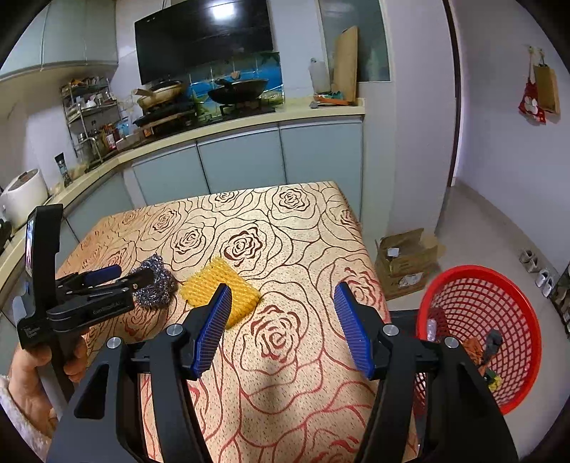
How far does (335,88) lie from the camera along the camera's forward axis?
0.947 metres

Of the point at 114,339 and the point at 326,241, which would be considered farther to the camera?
the point at 326,241

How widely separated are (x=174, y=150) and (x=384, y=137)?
88.7 centimetres

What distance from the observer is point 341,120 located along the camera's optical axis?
0.851m

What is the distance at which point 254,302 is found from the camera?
0.219 m

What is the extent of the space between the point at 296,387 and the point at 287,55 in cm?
155.2

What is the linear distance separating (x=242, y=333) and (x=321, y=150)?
0.894 meters

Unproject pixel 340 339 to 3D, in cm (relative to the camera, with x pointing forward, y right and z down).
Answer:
(17.9, 5.2, 9.6)

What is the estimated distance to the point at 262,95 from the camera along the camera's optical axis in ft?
3.921

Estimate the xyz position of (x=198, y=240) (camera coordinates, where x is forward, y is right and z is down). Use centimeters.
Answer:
(33.0, -13.5, 1.0)

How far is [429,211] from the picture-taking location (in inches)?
33.62

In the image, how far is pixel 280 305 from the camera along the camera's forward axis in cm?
22.0

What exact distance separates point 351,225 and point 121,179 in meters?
1.091

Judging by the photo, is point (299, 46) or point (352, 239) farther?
point (299, 46)

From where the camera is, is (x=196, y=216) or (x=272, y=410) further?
(x=196, y=216)

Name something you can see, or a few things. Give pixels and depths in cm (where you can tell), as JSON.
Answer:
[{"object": "scourer", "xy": [155, 285], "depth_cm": 22.2}, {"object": "mesh", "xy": [205, 280]}, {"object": "cardboard box", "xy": [406, 260], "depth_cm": 81.0}, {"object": "red basket", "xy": [513, 296]}, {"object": "fleecy sleeve", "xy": [14, 417]}]

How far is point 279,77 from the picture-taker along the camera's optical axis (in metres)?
1.146

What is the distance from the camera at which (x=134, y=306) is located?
15.1 cm
